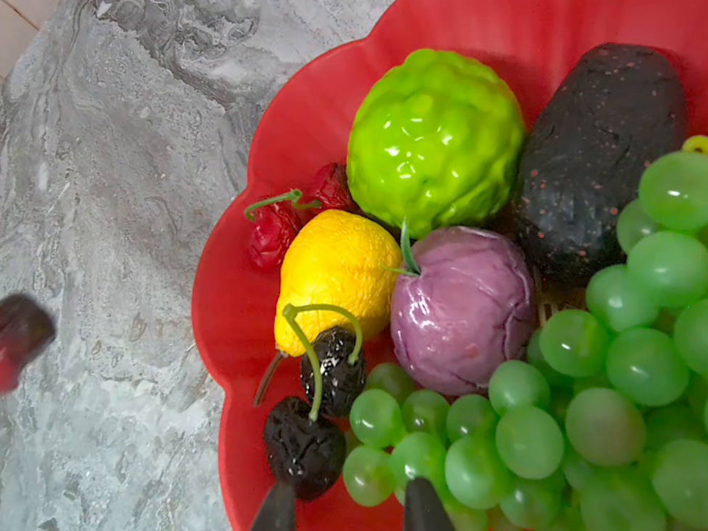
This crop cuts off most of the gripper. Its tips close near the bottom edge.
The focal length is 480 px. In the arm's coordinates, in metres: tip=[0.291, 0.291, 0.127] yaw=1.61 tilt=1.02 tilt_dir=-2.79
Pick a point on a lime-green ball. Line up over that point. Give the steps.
Lime-green ball: at (433, 141)
Where the gripper would land: (470, 503)
Offset right in the picture ~ 0.016 m, ignoring height (the point only appears left of the landing spot because of the viewpoint)
Offset up in the picture ~ 0.103 m
Picture right, in the arm's axes = (cos(yaw), sin(yaw)) = (cos(1.61), sin(1.61)) = (-0.039, 0.999)
Picture up, in the arm's axes = (-sin(yaw), cos(yaw)) = (-0.999, -0.039)
Move = offset right * picture right + offset up * picture up = 0.016 * (-0.039, 0.999) + 0.103 * (-0.999, -0.039) = (-0.104, 0.012) m
Target = tip + move = (0.291, 0.291) + (-0.104, 0.012) = (0.187, 0.303) m
Distance to move = sqrt((-0.104)**2 + 0.012**2) = 0.105 m
Lined up already (within 0.02 m)? 0.105 >= 0.02, so no
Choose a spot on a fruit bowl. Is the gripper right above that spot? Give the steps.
Fruit bowl: at (659, 3)
Where the gripper would land: (470, 503)
Offset right in the picture ~ 0.101 m
Offset up in the picture ~ 0.158 m
Picture right, in the arm's axes = (cos(yaw), sin(yaw)) = (cos(1.61), sin(1.61)) = (-0.039, 0.999)
Picture up, in the arm's axes = (-sin(yaw), cos(yaw)) = (-0.999, -0.039)
Move = offset right * picture right + offset up * picture up = 0.101 * (-0.039, 0.999) + 0.158 * (-0.999, -0.039) = (-0.162, 0.095) m
Target = tip + move = (0.291, 0.291) + (-0.162, 0.095) = (0.129, 0.386) m
Distance to move = sqrt((-0.162)**2 + 0.095**2) = 0.188 m
Lined up (within 0.02 m)? 0.188 >= 0.02, so no
